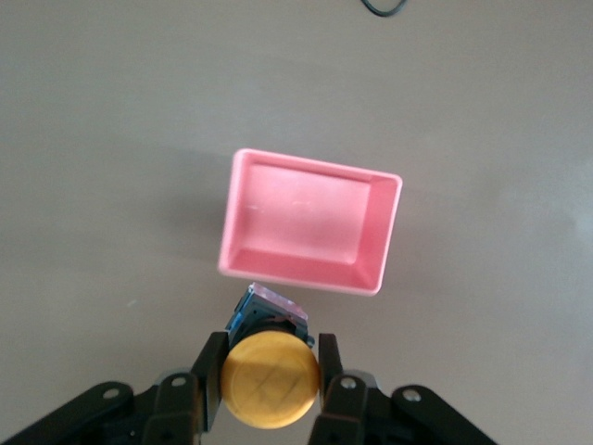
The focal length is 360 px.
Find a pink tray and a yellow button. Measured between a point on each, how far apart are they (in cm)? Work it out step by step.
Pink tray: at (309, 222), depth ≈ 37.9 cm
Yellow button: at (271, 371), depth ≈ 13.5 cm
Gap in the image plane ≈ 6.1 cm
Depth gap = 37.9 - 13.5 = 24.4 cm
Total distance = √(gap in the image plane² + depth gap²) = √(6.1² + 24.4²) = 25.2 cm
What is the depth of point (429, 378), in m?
0.414
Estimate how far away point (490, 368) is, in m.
0.418
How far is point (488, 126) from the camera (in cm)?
37.8
